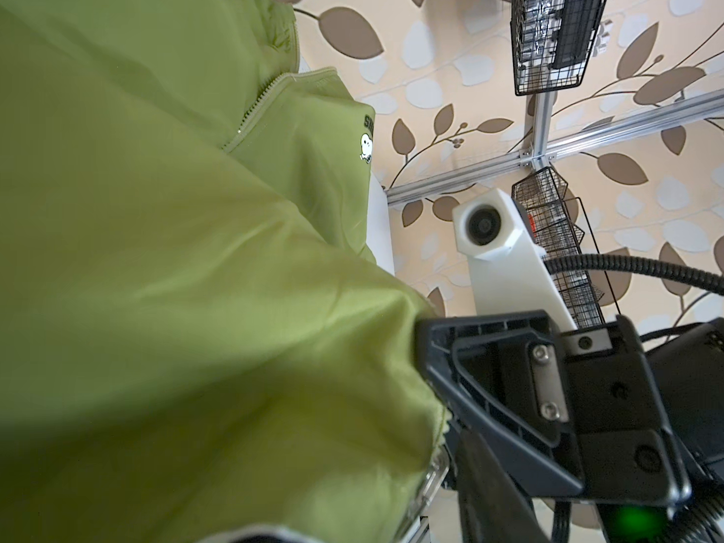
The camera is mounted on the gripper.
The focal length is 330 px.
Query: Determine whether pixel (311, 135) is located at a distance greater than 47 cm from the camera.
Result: Nope
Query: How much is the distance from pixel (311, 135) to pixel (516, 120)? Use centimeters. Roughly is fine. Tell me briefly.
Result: The distance from pixel (311, 135) to pixel (516, 120) is 61 cm.
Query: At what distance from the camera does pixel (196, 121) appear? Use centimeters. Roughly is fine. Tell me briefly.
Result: The estimated depth of pixel (196, 121) from the camera is 25 cm.
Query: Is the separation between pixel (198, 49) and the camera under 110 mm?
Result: Nope
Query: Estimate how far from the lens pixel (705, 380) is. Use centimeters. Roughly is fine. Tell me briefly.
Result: From where the picture was taken, pixel (705, 380) is about 14 cm away.
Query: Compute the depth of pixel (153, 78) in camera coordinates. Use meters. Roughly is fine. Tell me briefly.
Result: In camera coordinates, pixel (153, 78) has a depth of 0.22 m.
